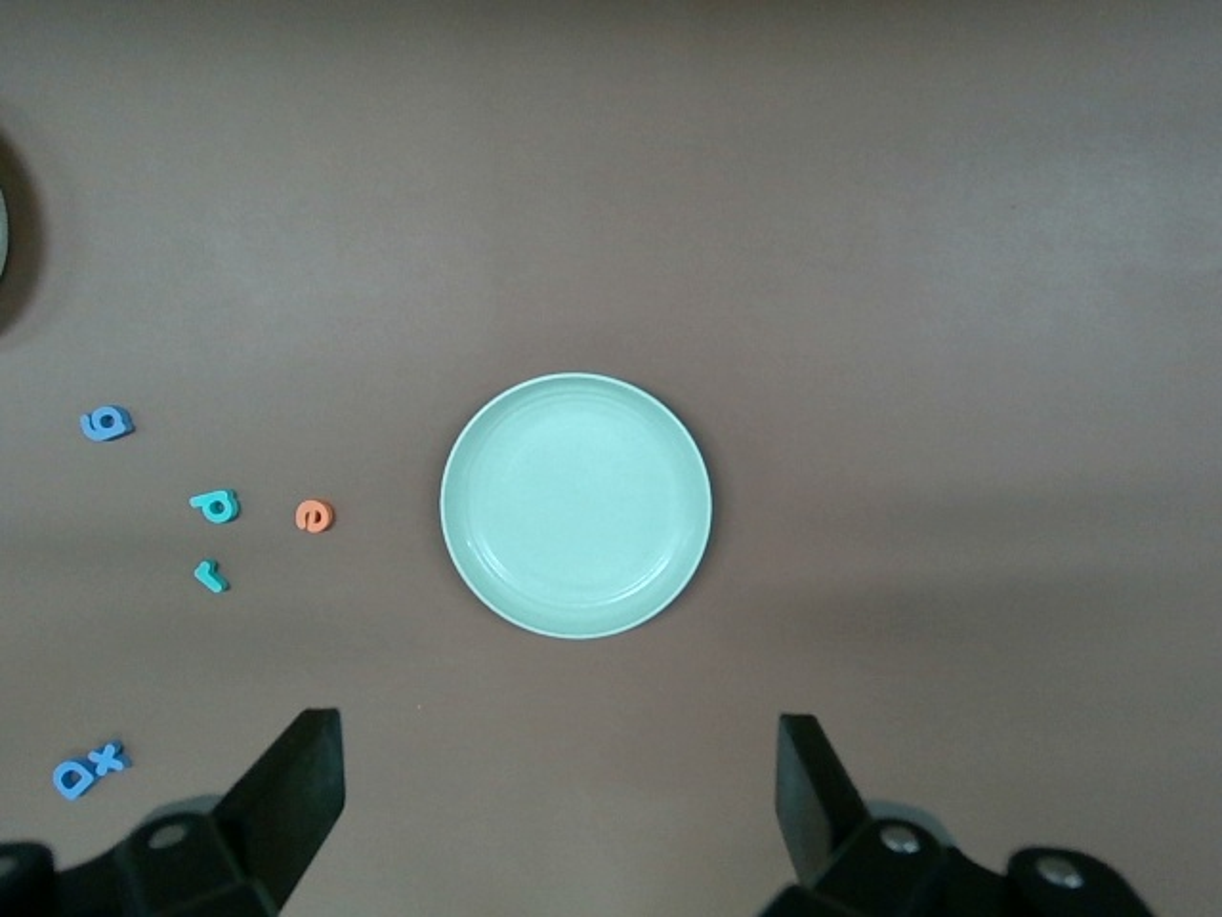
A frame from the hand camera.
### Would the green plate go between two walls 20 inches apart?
Yes

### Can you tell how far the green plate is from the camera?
22.1 inches

